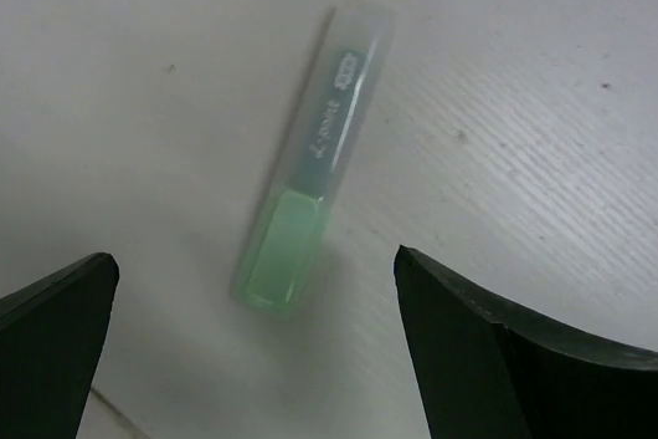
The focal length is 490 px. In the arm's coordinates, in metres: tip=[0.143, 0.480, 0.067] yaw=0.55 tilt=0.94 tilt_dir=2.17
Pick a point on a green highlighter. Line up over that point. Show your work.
Green highlighter: at (292, 218)
Going straight down, the gripper lands at: (264, 255)
Offset right in the picture ~ 0.011 m
Offset up in the picture ~ 0.013 m
Picture right, in the arm's axes = (cos(yaw), sin(yaw)) = (cos(0.55), sin(0.55)) = (0.853, 0.523)
Picture up, in the arm's axes = (-sin(yaw), cos(yaw)) = (-0.523, 0.853)
Move = offset right * picture right + offset up * picture up = 0.011 * (0.853, 0.523) + 0.013 * (-0.523, 0.853) = (0.003, 0.017) m
New position = tip + move = (0.143, 0.480) + (0.003, 0.017) = (0.146, 0.497) m
Length of the move = sqrt(0.003**2 + 0.017**2) = 0.017 m
Already lined up (within 0.02 m)? 0.017 < 0.02, so yes
